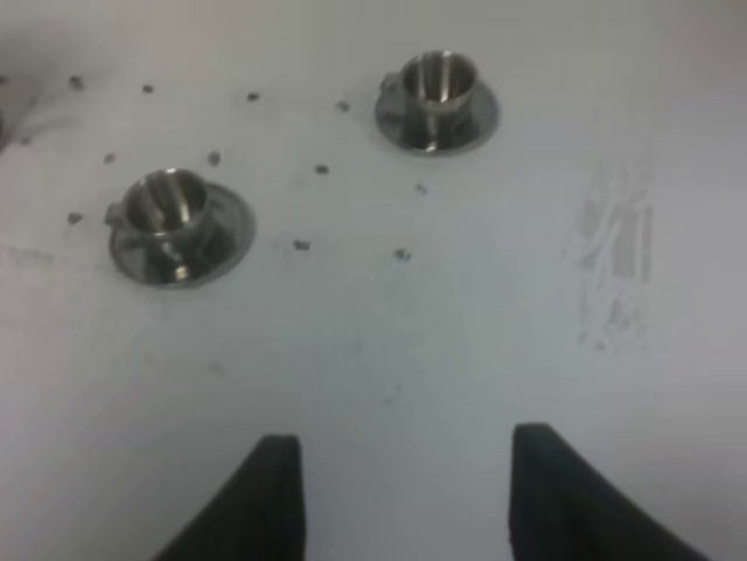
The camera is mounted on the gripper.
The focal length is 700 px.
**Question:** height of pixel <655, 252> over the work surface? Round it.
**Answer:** 0 inches

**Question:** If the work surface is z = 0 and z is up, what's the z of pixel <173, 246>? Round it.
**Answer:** 1 inch

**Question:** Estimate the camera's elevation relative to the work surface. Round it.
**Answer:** 15 inches

